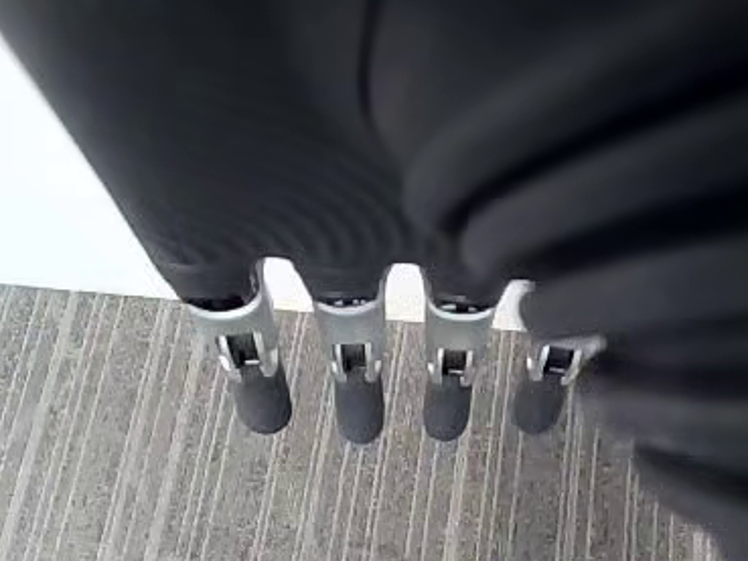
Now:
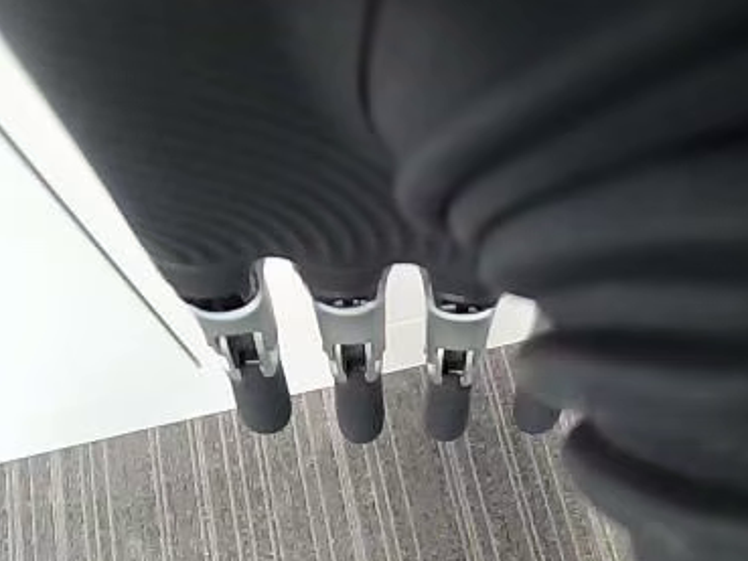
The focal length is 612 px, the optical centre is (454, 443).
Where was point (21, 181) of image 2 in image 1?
hidden
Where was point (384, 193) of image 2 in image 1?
on the gripper
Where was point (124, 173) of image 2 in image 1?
on the gripper
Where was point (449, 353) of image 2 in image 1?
on the gripper
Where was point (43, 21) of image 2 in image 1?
on the gripper
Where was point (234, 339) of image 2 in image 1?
on the gripper
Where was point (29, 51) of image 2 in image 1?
on the gripper
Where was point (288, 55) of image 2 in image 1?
on the gripper
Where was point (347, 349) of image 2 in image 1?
on the gripper
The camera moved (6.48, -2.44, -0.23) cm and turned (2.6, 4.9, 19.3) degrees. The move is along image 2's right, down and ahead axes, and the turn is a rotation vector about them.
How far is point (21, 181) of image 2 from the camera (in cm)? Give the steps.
Same point in image 1: hidden, so can't triangulate
Estimated depth ≈ 37.7 cm
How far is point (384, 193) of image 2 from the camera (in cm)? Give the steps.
Same point in image 1: it moves with the camera, so can't triangulate
Estimated depth ≈ 7.4 cm
